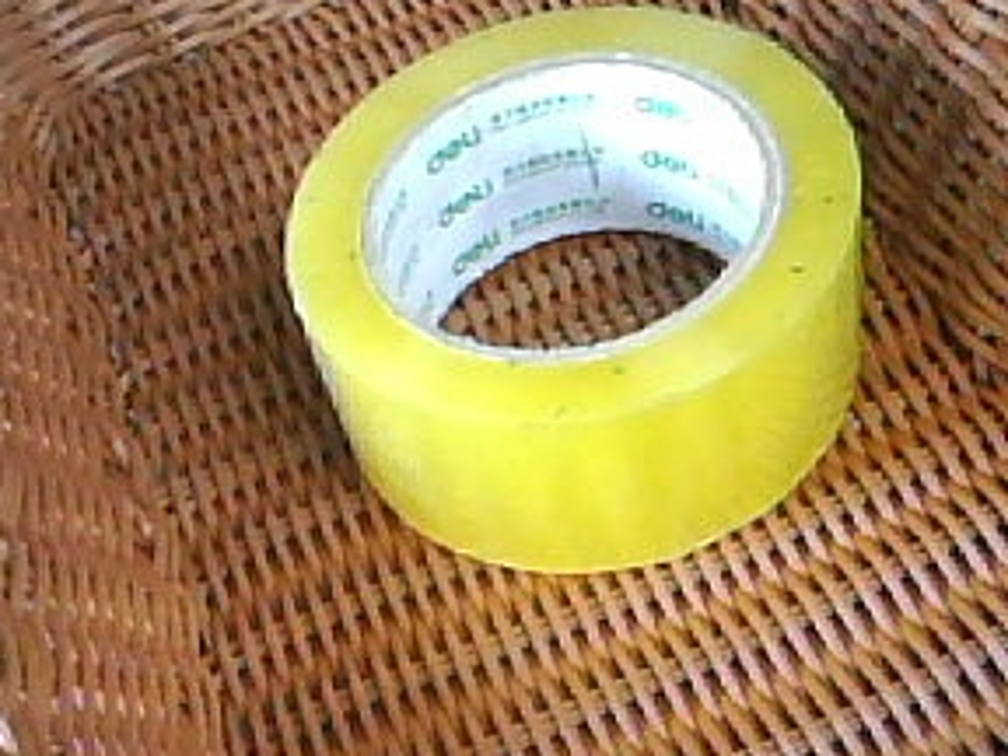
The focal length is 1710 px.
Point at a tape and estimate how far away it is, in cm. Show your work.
Position in the image: (617, 453)
Edge pixels: (292, 288), (859, 288)
Size in the image = 859 − 292 = 567 px
Real size ≈ 10.7 cm
Depth = focal length × real size ÷ size in the image = 1710 × 10.7 ÷ 567 = 32.3 cm
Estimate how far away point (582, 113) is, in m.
0.36
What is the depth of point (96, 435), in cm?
36.8
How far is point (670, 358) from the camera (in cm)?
30.3
